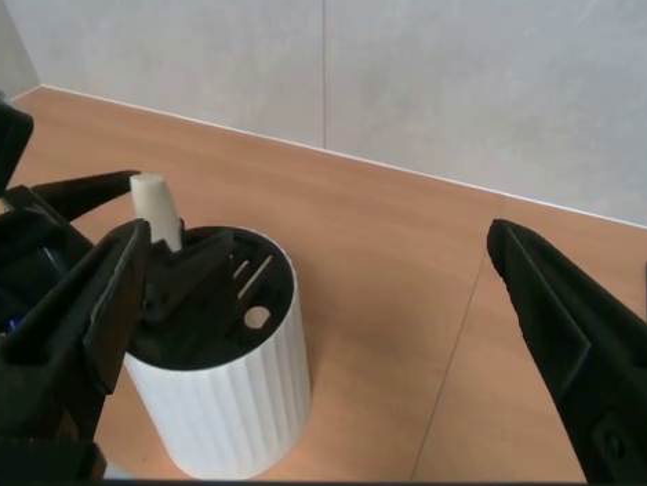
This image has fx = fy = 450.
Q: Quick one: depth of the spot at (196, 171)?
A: Looks like 33.1 inches.
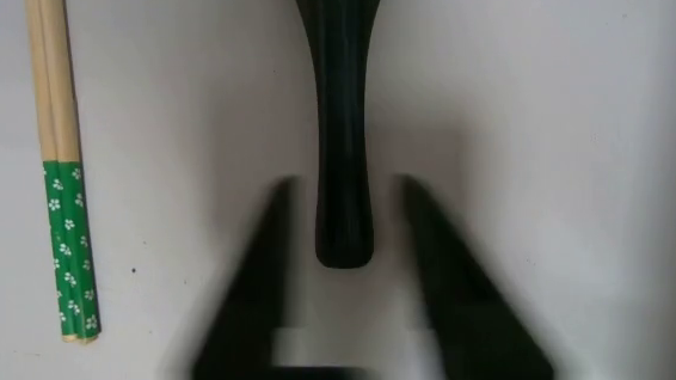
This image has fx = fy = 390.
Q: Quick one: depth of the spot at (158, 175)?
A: Looks like 6.6 inches.
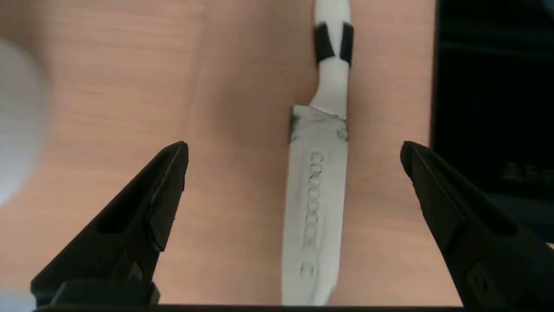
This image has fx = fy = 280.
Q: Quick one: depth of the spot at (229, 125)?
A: Looks like 9.8 inches.
